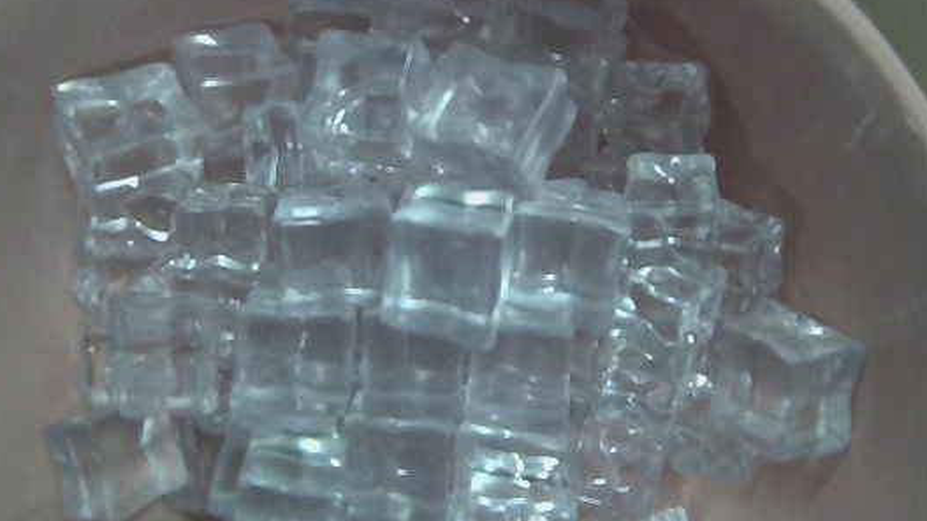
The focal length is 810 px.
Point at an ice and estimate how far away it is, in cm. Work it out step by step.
Location: (115, 462)
Edge pixels: (104, 412), (130, 516)
Apparent span = √((130 − 104)² + (516 − 412)²) = 107 px
Physical span ≈ 2.5 cm
Depth = focal length × physical span / apparent span = 810 × 2.5 / 107 = 18.9 cm
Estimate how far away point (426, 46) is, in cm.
15.6
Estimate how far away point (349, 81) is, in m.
0.16
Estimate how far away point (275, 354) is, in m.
0.17
